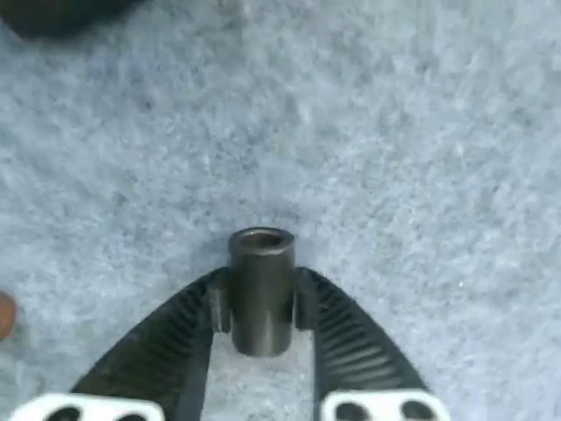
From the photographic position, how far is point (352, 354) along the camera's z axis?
0.09 metres

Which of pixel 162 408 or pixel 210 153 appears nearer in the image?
pixel 162 408

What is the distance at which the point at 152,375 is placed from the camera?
0.08 m

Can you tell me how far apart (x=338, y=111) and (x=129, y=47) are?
59mm

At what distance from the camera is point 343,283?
0.413 feet

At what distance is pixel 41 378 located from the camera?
0.13 m

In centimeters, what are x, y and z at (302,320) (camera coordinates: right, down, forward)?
(0.4, 2.9, 10.6)

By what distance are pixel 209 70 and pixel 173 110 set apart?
15mm

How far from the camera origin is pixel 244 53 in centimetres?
10.6

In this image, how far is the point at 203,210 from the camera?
117 millimetres

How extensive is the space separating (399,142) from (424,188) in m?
0.02

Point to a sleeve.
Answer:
(260, 255)

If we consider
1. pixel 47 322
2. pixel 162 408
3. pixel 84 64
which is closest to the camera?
pixel 162 408

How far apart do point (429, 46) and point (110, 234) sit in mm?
105

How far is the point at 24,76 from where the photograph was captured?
106 mm

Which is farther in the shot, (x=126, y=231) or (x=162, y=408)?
(x=126, y=231)

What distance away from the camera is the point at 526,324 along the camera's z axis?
0.430 feet

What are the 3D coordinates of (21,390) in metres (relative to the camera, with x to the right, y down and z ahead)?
(-0.090, 0.061, 0.133)
